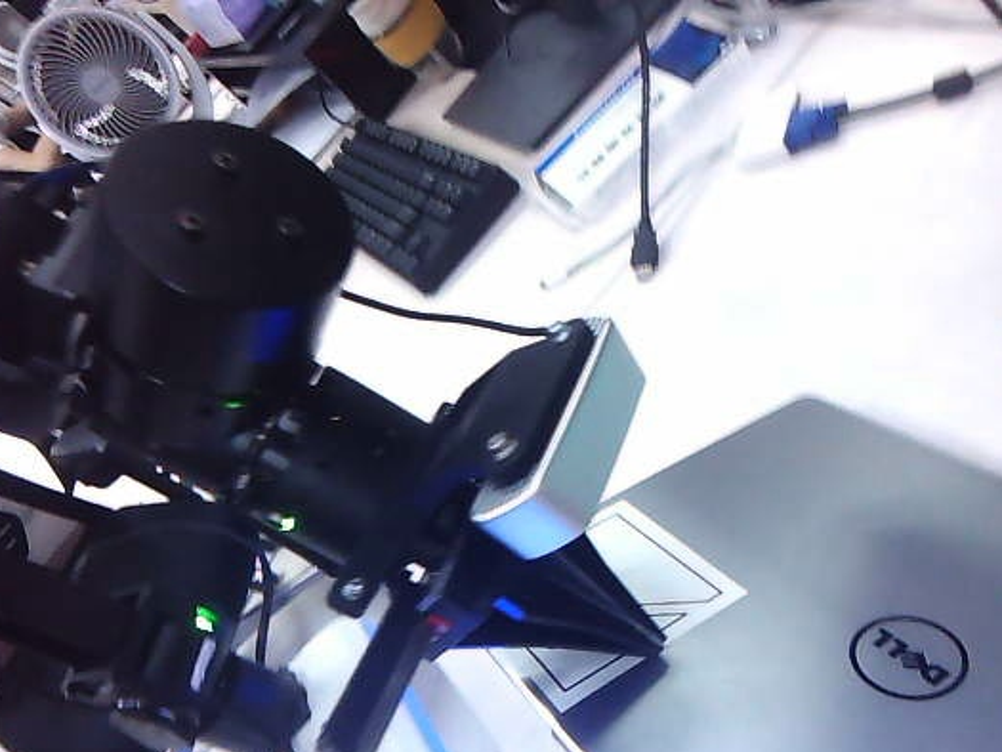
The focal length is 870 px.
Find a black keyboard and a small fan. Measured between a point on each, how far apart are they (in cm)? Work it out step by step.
Black keyboard: at (418, 191), depth: about 86.8 cm
Small fan: at (102, 79), depth: about 111.4 cm
Difference in the image plane: about 50.9 cm
Depth difference = 111.4 - 86.8 = 24.6 cm
Total distance = sqrt(difference in the image plane^2 + depth difference^2) = sqrt(50.9^2 + 24.6^2) = 56.5 cm
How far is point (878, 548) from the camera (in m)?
0.370
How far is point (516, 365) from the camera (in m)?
0.265
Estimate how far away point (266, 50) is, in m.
1.294
